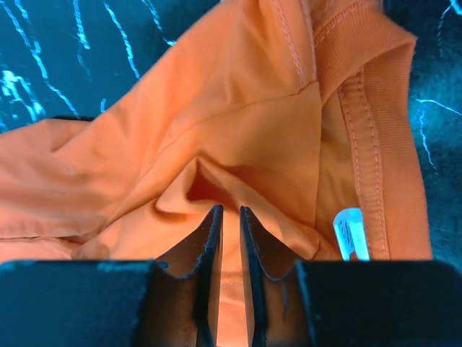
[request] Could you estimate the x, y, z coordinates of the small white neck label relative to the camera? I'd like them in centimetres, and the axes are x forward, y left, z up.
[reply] [14.4, -5.9, -2.4]
